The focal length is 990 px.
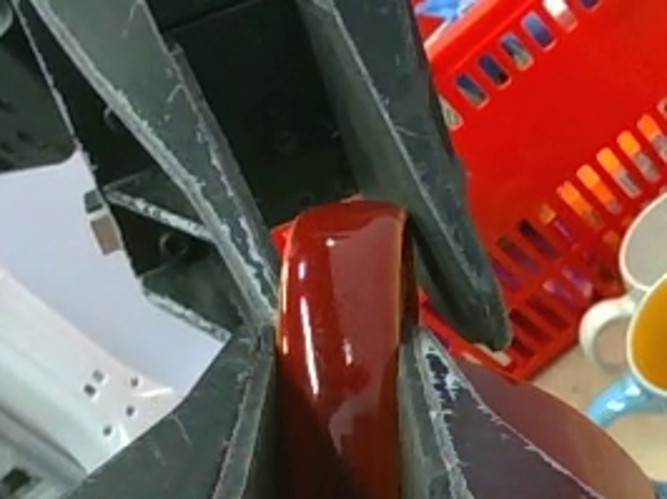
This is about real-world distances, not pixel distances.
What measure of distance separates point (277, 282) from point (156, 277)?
0.061 metres

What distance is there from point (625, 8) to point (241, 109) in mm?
372

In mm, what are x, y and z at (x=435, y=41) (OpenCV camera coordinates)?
(53, -109, 511)

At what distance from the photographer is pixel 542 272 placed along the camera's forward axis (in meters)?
0.604

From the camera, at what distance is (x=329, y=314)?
134 millimetres

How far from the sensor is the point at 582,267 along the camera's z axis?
0.610 m

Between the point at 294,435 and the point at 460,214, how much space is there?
69 millimetres

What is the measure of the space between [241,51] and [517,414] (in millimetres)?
98

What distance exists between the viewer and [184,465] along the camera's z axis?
0.089m

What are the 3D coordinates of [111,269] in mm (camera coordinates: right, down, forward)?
(-204, 18, 914)

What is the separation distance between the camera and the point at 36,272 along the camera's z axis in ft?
2.969

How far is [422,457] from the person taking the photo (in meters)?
0.092

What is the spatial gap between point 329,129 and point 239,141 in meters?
0.020

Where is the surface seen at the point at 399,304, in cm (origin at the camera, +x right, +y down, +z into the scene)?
(0.9, 0.8, 13.8)

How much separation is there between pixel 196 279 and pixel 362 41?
2.42 inches

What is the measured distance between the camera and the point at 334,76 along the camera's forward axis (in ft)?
0.624

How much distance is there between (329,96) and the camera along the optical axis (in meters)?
0.208

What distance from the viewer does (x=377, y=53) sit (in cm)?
16.9
